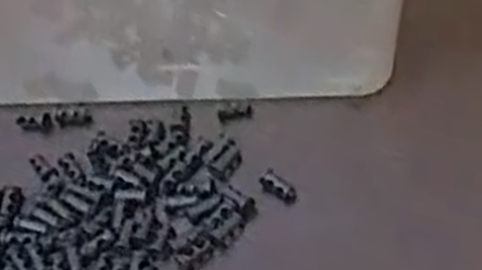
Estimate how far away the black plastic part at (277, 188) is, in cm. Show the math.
Opposite edges: (261, 175), (295, 202)
Physical span ≈ 2.0 cm
Apparent span = √((295 - 261)² + (202 - 175)²) = 43 px
Focal length ≈ 850 px
Depth = focal length · physical span / apparent span = 850 · 2.0 / 43 = 39.5 cm
